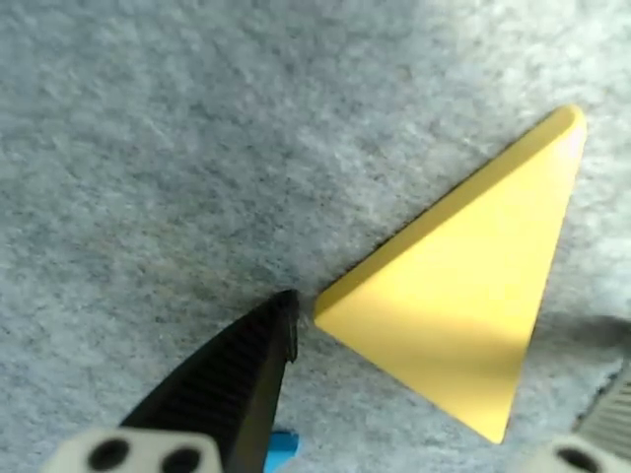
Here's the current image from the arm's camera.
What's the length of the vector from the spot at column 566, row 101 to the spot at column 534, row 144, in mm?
They're about 9 millimeters apart.
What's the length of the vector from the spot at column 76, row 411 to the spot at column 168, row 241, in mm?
They're about 110 millimeters apart.
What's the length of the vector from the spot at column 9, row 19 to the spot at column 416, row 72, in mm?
They're about 75 millimeters apart.
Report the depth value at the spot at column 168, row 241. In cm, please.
The spot at column 168, row 241 sits about 11.0 centimeters away.
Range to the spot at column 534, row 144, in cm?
Around 7.5 centimeters.
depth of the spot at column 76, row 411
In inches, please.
6.9 inches or so.
